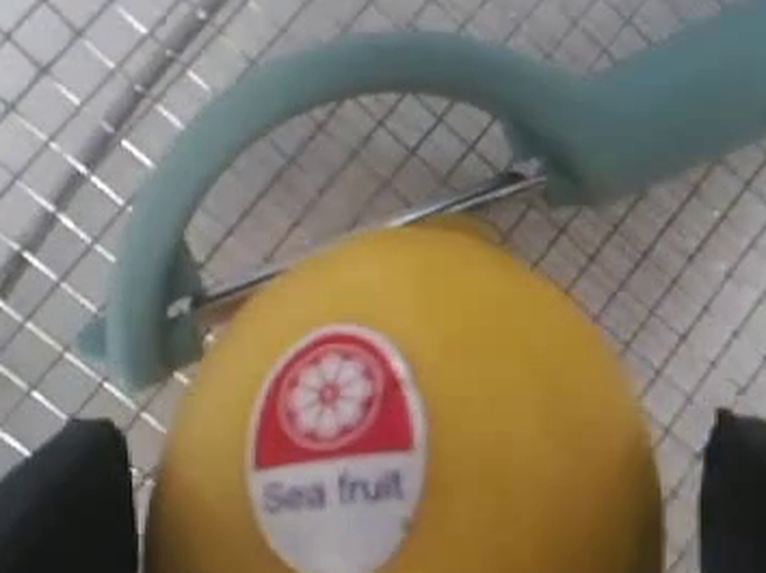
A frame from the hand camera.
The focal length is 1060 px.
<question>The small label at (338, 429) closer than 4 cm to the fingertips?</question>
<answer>Yep</answer>
